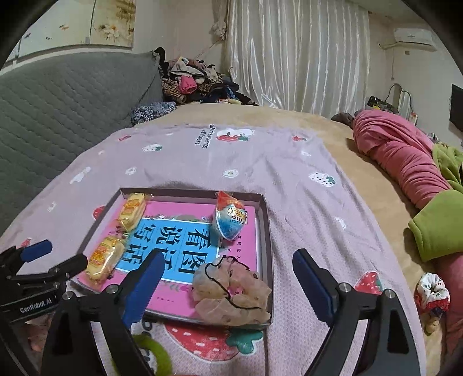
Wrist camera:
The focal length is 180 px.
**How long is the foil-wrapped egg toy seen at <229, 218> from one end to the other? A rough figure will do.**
Roughly 0.07 meters.

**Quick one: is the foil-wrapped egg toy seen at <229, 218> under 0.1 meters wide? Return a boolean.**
True

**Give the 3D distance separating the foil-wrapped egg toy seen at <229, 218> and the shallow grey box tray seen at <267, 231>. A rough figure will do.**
Roughly 0.06 meters.

